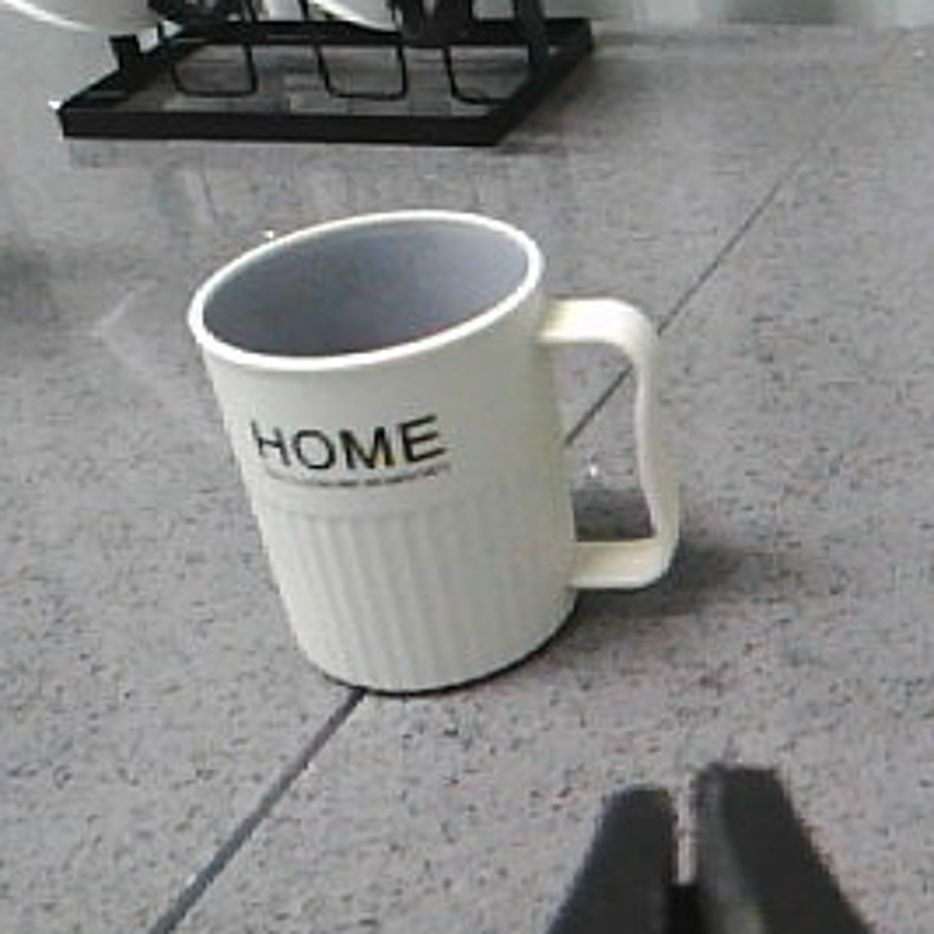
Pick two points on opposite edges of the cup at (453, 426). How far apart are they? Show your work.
True span ≈ 11.0 cm
Edges: (383, 216), (530, 654)
Apparent span = √((530 − 383)² + (654 − 216)²) = 462 px
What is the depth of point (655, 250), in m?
0.625
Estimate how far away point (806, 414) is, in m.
0.504
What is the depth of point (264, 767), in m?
0.394
